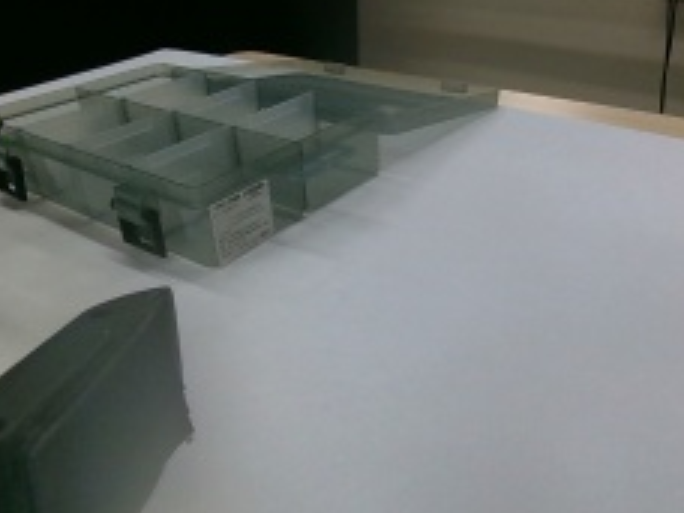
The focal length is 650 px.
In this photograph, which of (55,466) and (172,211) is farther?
(172,211)

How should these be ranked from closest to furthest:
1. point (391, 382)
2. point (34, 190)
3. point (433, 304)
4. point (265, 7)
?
point (391, 382), point (433, 304), point (34, 190), point (265, 7)

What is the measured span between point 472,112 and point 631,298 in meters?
0.233

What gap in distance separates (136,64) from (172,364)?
2.038 ft

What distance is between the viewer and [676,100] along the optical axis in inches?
53.95

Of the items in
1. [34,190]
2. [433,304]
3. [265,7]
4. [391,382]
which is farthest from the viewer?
[265,7]

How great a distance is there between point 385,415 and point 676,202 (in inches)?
8.05

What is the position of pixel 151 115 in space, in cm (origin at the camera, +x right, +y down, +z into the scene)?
(-10.6, -7.9, 38.2)

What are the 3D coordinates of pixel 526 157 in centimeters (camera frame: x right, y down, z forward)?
(11.0, -5.9, 38.0)

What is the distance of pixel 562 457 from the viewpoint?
0.185 meters

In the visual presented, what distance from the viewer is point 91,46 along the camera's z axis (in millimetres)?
1023

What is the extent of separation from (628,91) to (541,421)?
142.1 centimetres

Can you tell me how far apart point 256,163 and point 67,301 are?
0.324 feet

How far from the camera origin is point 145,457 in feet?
0.282

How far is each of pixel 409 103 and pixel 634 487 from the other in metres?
0.331

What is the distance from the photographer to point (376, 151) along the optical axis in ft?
1.197

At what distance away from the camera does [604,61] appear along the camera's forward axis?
142.7 centimetres

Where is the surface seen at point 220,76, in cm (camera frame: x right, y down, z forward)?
(-7.6, -11.4, 42.7)

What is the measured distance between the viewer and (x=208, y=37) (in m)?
1.191

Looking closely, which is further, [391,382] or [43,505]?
[391,382]

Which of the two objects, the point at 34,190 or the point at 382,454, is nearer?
the point at 382,454

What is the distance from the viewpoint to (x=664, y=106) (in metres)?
1.393

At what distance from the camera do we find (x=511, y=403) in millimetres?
207
